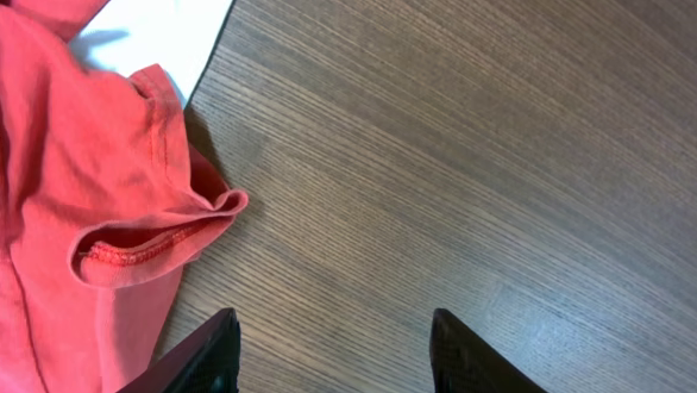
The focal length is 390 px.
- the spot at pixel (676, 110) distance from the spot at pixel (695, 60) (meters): 0.034
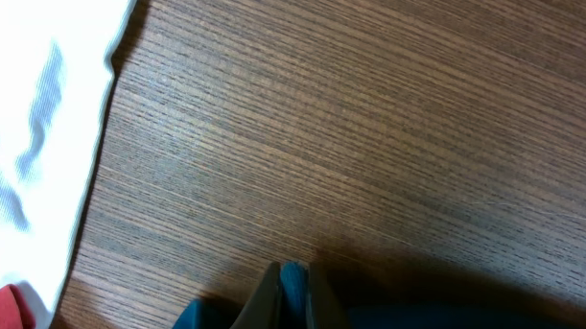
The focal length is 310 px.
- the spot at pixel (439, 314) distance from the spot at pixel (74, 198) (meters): 0.165
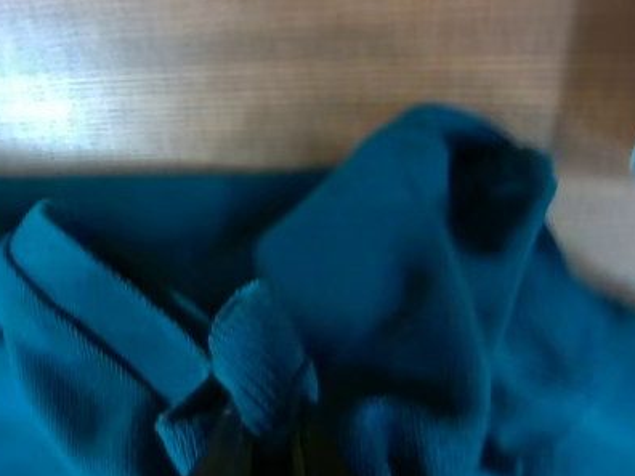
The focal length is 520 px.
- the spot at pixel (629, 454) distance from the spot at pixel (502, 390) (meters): 0.070
